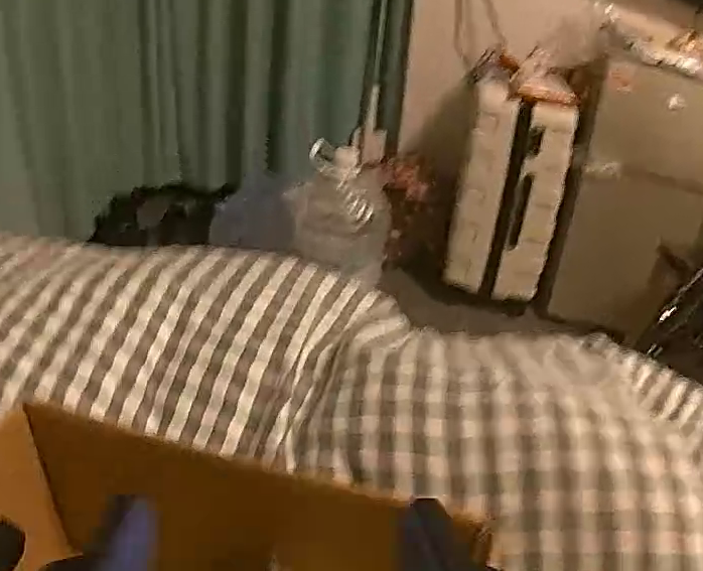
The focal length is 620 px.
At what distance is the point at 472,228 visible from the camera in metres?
1.672

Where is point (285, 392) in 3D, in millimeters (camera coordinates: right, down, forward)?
(-40, 65, 373)

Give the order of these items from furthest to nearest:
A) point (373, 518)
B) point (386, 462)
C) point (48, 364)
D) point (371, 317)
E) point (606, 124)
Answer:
point (606, 124)
point (371, 317)
point (48, 364)
point (386, 462)
point (373, 518)

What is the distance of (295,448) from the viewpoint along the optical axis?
34.4 cm

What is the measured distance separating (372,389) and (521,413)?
8.7cm

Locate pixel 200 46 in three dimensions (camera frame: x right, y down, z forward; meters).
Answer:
(-0.500, -0.840, 2.006)

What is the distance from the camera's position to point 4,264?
1.687 feet

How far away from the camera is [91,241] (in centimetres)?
182.9

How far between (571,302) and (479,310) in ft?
0.903

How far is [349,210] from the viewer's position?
1.508 m

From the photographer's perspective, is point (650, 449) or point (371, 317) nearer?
point (650, 449)

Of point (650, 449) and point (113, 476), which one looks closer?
point (113, 476)

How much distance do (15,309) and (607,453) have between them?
372 mm

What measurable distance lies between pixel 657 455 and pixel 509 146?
53.27 inches

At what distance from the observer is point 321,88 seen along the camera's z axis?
204.5 cm

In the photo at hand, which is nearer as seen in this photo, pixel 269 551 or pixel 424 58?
pixel 269 551

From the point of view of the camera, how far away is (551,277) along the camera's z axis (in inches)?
68.07

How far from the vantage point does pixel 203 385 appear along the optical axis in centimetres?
37.4

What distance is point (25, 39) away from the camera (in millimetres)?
1356

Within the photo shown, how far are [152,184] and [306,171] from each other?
22.64 inches

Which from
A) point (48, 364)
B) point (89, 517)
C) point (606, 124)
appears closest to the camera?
point (89, 517)

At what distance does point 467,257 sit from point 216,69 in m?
1.079

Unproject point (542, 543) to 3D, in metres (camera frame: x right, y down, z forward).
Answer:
(0.091, 0.116, 0.261)
